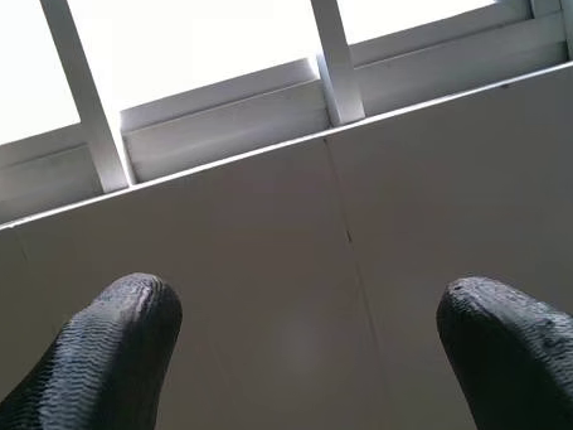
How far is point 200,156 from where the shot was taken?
0.384 meters

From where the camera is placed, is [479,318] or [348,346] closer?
[479,318]

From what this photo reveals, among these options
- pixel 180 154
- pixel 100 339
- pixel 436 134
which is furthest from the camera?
pixel 180 154

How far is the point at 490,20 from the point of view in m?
0.395

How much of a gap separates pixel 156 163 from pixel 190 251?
0.101m

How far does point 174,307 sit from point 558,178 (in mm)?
299

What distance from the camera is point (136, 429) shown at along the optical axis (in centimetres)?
7.6

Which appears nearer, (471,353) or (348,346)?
(471,353)

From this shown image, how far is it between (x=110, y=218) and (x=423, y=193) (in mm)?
191

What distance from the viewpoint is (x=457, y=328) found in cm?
9.1

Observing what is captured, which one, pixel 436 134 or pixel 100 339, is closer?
pixel 100 339

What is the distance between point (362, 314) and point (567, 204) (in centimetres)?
14.8

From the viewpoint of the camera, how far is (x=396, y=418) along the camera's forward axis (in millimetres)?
342

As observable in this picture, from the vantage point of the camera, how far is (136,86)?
39.0 centimetres

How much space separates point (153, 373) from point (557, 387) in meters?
0.062

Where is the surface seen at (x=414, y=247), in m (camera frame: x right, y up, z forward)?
(0.080, -0.021, 0.322)

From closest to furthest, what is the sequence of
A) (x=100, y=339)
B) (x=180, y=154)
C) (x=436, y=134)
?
1. (x=100, y=339)
2. (x=436, y=134)
3. (x=180, y=154)

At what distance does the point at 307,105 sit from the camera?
0.385 meters

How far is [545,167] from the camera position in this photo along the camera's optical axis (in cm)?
32.3

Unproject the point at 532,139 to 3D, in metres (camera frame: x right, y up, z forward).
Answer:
(0.151, 0.046, 0.319)

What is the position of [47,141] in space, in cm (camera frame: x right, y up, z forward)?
(-17.6, 5.4, 37.4)

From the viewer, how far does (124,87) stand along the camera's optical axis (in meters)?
0.388

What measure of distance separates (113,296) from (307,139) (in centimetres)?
23.2
